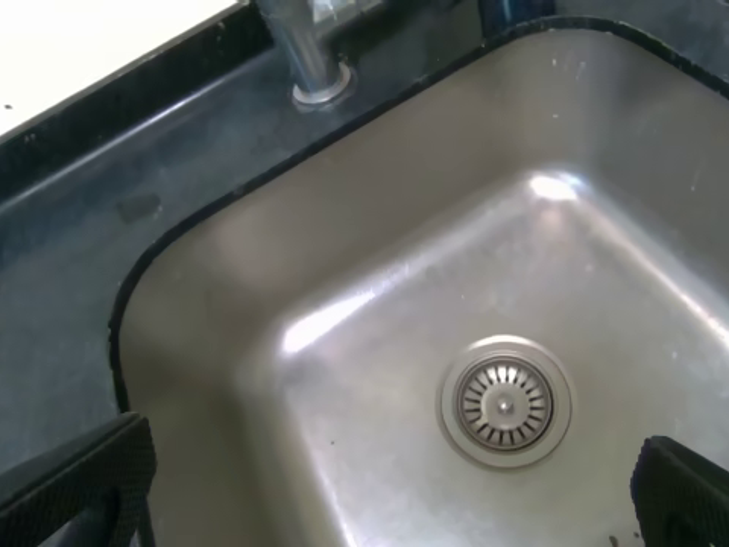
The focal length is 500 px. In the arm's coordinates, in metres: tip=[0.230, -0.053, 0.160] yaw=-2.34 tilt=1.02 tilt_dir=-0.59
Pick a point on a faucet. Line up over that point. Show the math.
Faucet: pixel (312, 67)
Where the gripper would land: (513, 527)
Offset right in the picture ≈ -0.113 m
Offset up in the picture ≈ 0.311 m
Picture right, in the arm's axes = (cos(yaw), sin(yaw)) = (cos(-2.34), sin(-2.34)) = (-0.696, -0.718)
Picture up, in the arm's axes = (-sin(yaw), cos(yaw)) = (0.718, -0.696)
Move = offset right × picture right + offset up × picture up = -0.113 × (-0.696, -0.718) + 0.311 × (0.718, -0.696) = (0.302, -0.135) m
New position = tip + move = (0.230, -0.053) + (0.302, -0.135) = (0.532, -0.188) m
Distance to move = √(0.302² + (-0.135)²) = 0.331 m
Lined up to begin with (within 0.02 m)? 0.331 ≥ 0.02, so no
